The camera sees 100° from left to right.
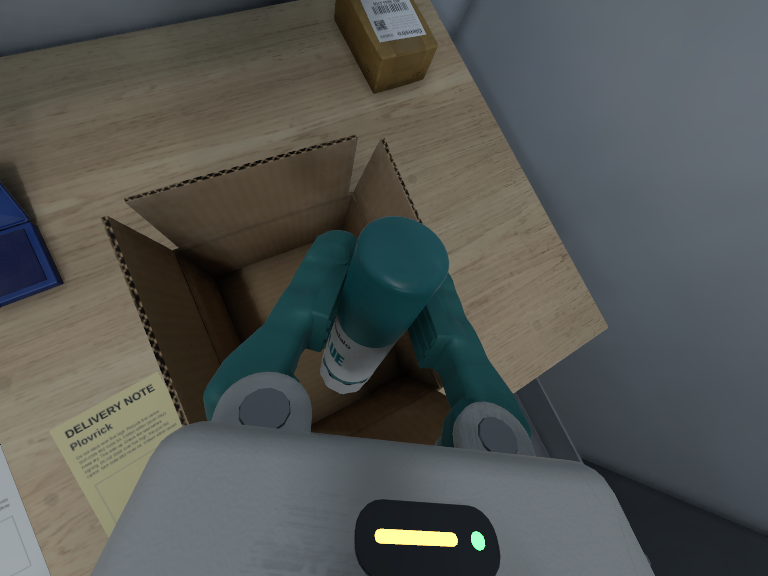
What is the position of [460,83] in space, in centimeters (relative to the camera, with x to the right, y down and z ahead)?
(12.1, -32.2, 50.4)

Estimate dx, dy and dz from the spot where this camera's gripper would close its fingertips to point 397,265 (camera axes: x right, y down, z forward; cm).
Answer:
(0.6, 0.3, -4.6)

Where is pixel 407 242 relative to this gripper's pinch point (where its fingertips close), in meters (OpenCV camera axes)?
(0.008, -0.003, -0.041)

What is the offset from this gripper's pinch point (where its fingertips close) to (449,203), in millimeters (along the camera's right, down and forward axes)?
(97, -114, 340)

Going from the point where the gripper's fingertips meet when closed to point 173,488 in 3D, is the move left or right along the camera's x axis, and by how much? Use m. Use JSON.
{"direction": "left", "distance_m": 0.022}

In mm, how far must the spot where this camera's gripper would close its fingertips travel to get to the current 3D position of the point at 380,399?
255

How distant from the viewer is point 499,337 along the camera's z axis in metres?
0.446

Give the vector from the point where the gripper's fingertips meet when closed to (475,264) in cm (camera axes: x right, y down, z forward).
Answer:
(13.3, -2.5, 33.3)

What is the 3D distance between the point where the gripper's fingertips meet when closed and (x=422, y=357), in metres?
0.041

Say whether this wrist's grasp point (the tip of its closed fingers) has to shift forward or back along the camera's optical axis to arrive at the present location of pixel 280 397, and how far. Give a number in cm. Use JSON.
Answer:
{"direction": "back", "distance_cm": 5.9}

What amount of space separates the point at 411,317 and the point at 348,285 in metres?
0.020

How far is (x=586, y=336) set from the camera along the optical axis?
479 millimetres

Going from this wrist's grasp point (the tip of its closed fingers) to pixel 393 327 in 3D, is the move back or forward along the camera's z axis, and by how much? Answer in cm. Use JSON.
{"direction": "back", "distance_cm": 3.1}

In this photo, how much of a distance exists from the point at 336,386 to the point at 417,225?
0.091m

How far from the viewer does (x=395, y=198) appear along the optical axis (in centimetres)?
24.1

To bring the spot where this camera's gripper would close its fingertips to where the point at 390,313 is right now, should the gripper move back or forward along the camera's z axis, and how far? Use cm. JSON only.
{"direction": "back", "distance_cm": 3.8}

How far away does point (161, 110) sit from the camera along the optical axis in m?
0.393

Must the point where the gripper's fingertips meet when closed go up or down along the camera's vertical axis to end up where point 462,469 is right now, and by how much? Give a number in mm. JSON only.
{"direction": "down", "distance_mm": 36}

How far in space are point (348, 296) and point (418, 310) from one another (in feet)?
0.067

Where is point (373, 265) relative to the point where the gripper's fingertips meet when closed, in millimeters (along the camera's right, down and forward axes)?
(0, 3, -47)
